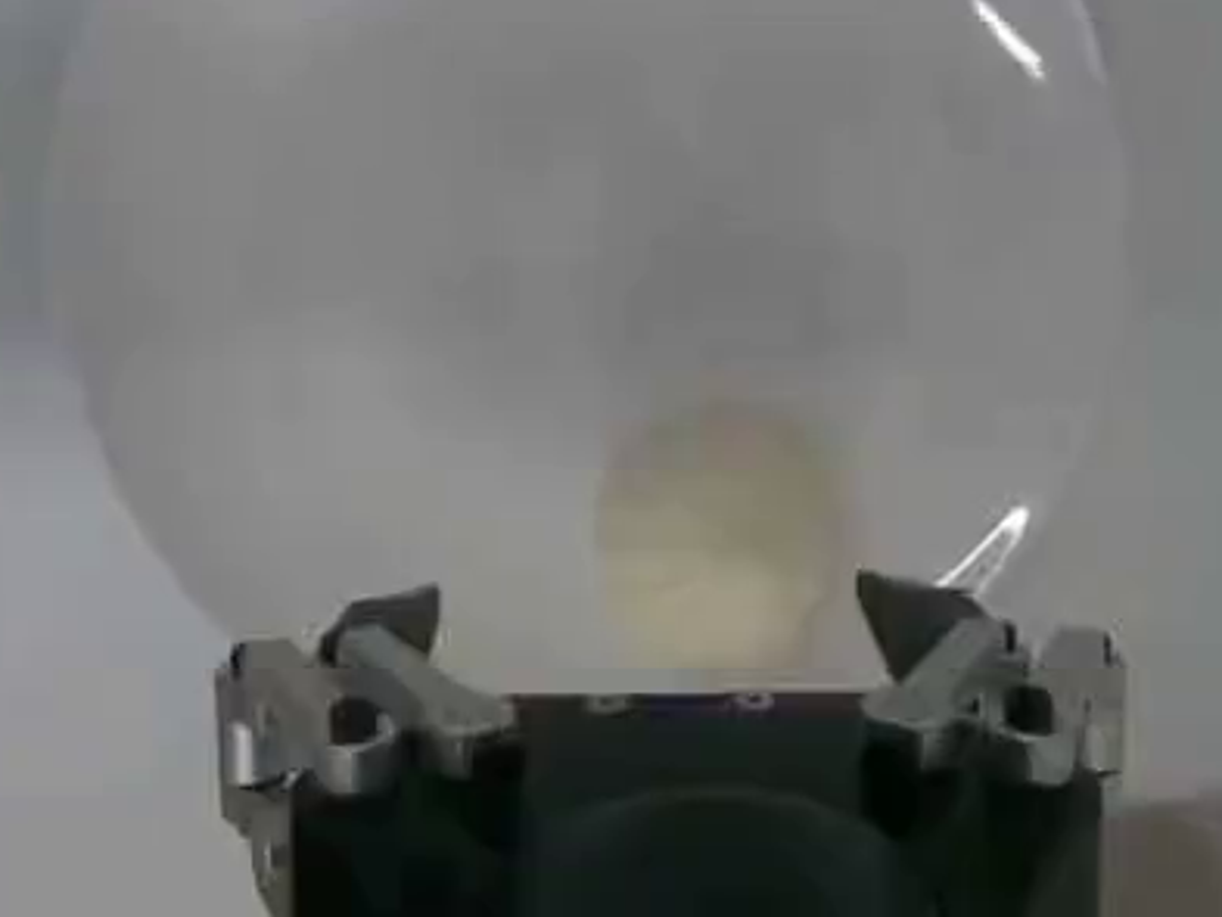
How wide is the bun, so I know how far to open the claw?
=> 81 millimetres
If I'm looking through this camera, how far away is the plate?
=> 291 millimetres
